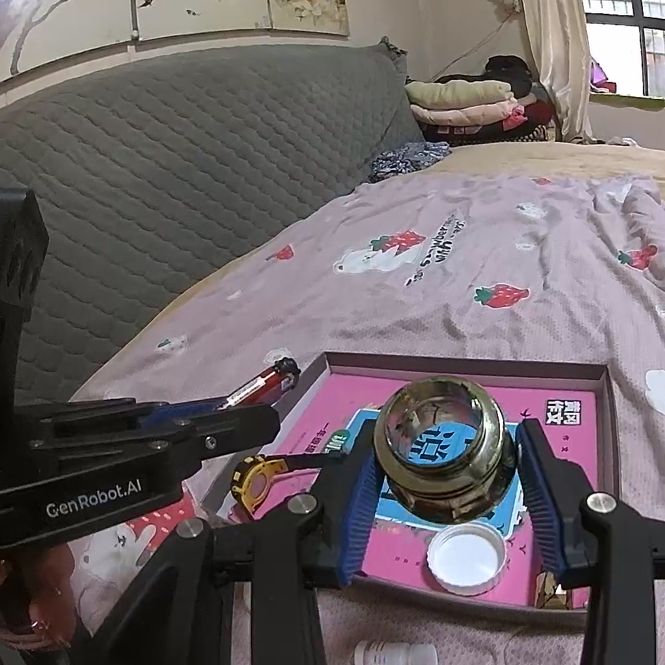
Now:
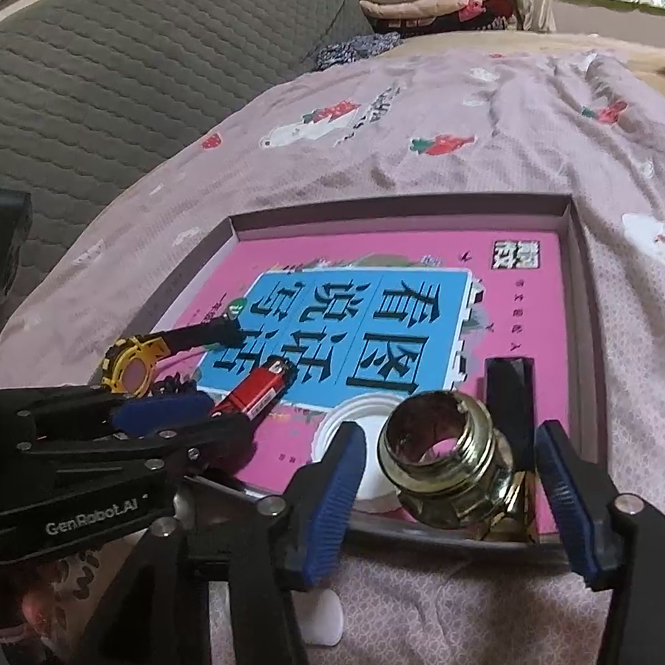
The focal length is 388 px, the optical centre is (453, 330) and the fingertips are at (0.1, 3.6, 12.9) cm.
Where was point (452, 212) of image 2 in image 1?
[515, 374]
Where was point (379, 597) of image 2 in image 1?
[465, 648]
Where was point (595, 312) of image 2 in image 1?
[617, 458]
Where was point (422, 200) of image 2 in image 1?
[490, 364]
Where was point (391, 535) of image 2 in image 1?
[471, 603]
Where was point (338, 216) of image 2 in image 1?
[421, 367]
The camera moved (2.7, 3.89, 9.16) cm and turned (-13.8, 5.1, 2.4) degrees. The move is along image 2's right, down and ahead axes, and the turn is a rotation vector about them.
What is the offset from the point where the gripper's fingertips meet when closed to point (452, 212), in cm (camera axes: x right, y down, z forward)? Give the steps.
Match in image 1: (515, 374)
Lens distortion: too large to triangulate
Depth ≈ 27.8 cm
Right of the camera ≈ 0.0 cm
Down from the camera ≈ -8.8 cm
Offset = (right, down, depth) - fingertips = (0.0, -8.8, 27.8) - (0.1, 3.6, 12.9) = (-0.1, -12.4, 14.9) cm
Between the fingers? no
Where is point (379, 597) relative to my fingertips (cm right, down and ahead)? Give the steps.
Match in image 1: (465, 648)
Lens distortion: too large to triangulate
Depth ≈ 12.6 cm
Right of the camera ≈ -3.0 cm
Down from the camera ≈ 10.7 cm
Offset = (right, down, depth) - fingertips = (-3.0, 10.7, 12.6) - (0.1, 3.6, 12.9) = (-3.1, 7.1, -0.3) cm
Between the fingers? no
